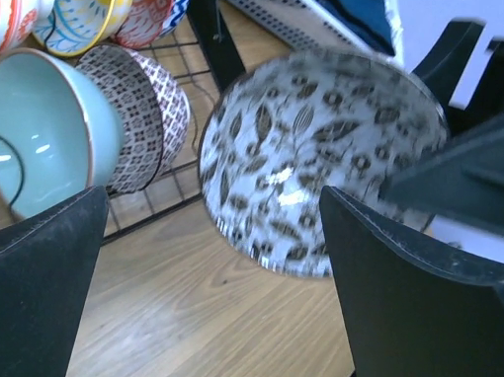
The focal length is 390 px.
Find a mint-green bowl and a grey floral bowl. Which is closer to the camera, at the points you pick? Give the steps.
Mint-green bowl: pixel (41, 104), depth ≈ 27.3 cm
Grey floral bowl: pixel (330, 117), depth ≈ 21.4 cm
Compare the depths: 21.4 < 27.3
Closer to the camera: grey floral bowl
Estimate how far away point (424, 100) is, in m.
0.170
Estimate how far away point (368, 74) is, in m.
0.182
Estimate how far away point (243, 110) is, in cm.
20.1
